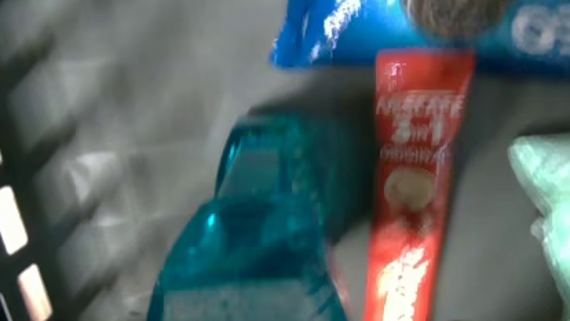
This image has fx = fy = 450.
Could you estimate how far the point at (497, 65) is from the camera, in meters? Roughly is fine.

0.16m

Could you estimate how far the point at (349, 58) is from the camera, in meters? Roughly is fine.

0.16m

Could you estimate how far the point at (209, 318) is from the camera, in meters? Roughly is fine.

0.07m

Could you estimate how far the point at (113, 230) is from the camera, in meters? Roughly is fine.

0.20m

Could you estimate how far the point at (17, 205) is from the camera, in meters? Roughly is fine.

0.17m

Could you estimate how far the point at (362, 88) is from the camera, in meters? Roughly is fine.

0.18m

